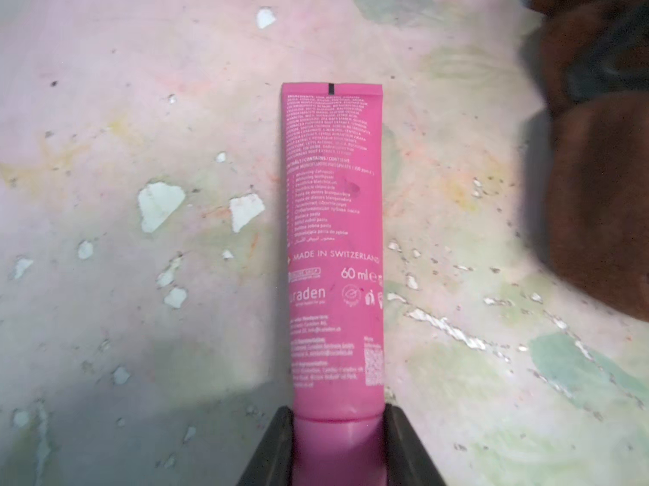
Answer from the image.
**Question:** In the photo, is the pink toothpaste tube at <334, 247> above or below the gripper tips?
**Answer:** Above.

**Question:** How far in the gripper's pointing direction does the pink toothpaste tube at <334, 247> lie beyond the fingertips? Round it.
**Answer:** Roughly 2 centimeters.

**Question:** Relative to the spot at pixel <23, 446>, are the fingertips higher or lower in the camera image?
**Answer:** Higher.

